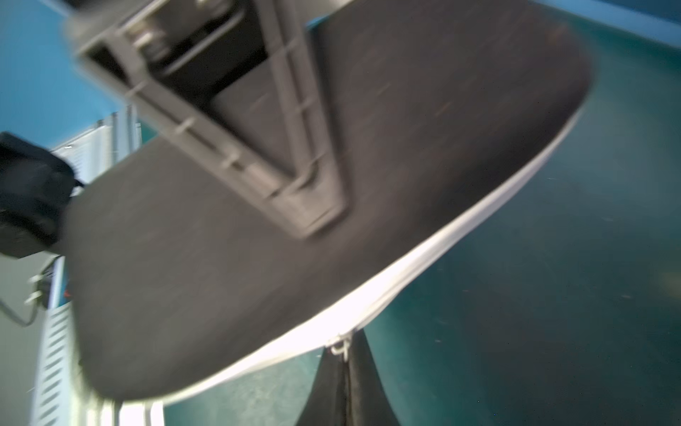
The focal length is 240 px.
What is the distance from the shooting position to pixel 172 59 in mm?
81

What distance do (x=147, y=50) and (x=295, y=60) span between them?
1.83 inches

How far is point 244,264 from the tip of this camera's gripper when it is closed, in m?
0.05

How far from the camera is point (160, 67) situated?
78 millimetres

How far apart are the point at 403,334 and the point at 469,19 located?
22.0cm

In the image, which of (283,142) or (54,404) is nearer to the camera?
(283,142)

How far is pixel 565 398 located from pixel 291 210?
0.837ft

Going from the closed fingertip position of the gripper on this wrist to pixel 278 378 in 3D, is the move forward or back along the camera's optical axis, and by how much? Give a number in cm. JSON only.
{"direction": "forward", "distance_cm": 12.6}

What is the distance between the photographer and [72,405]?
24.8 cm

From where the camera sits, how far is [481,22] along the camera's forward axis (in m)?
0.09

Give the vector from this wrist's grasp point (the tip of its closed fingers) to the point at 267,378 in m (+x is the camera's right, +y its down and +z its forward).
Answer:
(-0.068, 0.099, 0.127)

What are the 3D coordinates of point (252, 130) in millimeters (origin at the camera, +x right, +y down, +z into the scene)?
(-29, -24, 80)

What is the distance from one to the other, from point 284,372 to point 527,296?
23.3 centimetres

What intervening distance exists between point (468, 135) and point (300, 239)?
62mm

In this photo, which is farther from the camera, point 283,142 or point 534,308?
point 534,308

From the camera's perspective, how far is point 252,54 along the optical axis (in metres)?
0.09

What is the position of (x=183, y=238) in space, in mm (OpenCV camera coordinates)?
(-53, 10, 81)

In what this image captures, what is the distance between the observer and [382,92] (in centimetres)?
8.3

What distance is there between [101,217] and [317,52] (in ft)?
0.33

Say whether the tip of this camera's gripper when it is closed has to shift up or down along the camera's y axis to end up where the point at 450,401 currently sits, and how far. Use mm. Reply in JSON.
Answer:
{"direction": "down", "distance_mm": 96}

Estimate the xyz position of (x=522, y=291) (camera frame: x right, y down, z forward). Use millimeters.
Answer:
(170, 73, 220)

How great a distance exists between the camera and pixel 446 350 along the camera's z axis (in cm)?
20.9

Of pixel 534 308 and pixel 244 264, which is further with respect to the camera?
pixel 534 308

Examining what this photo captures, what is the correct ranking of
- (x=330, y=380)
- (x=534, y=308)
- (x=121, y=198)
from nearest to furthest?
(x=330, y=380), (x=121, y=198), (x=534, y=308)

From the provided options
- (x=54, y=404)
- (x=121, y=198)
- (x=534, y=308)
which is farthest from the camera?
(x=54, y=404)

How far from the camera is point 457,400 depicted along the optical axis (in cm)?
19.2

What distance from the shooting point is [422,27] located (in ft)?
0.29
